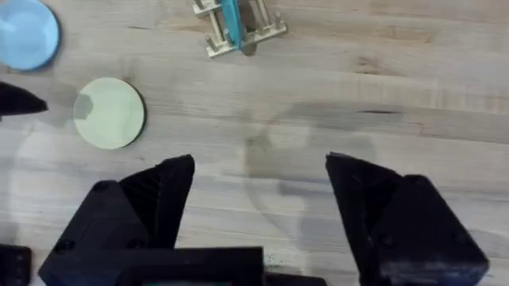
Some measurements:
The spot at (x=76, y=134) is 0.000 metres above the table.
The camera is 0.465 metres above the table.
